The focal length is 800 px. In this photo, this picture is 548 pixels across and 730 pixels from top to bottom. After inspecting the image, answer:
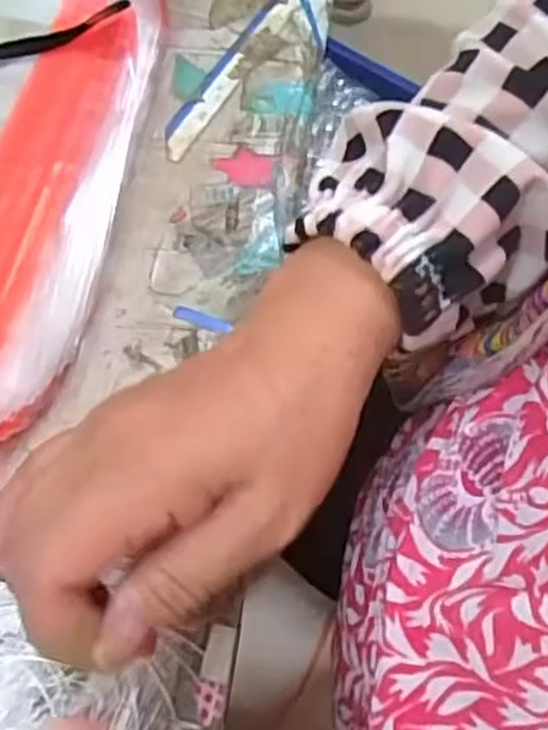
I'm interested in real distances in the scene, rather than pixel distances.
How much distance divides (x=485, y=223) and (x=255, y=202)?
0.133 metres

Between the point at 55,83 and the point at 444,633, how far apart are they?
0.956ft

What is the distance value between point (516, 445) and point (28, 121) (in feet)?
0.859

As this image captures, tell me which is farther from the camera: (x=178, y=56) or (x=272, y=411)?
(x=178, y=56)

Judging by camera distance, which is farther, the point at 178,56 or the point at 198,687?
the point at 178,56

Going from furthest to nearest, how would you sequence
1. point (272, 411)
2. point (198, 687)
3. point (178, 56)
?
point (178, 56) > point (198, 687) > point (272, 411)

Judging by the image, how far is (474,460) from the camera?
10.87 inches

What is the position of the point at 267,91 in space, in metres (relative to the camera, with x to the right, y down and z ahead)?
(-0.003, -0.138, 0.387)

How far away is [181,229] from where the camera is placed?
36.1cm

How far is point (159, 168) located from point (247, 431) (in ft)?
0.621

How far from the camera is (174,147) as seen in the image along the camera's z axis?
381 millimetres

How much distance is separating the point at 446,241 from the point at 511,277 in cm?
4.5

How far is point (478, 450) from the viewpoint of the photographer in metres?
0.277

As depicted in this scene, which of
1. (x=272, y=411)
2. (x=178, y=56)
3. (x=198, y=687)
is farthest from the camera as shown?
(x=178, y=56)

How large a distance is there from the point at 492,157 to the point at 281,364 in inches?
4.06

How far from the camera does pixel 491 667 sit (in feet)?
0.769

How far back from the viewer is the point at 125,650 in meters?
0.240

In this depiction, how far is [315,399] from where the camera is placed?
24.7 centimetres

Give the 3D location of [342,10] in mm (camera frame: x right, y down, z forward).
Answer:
(118, -610, 1292)

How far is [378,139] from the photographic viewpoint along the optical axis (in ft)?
0.934

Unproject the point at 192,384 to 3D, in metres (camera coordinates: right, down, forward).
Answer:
(-0.024, 0.005, 0.243)

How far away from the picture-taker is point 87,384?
0.339m
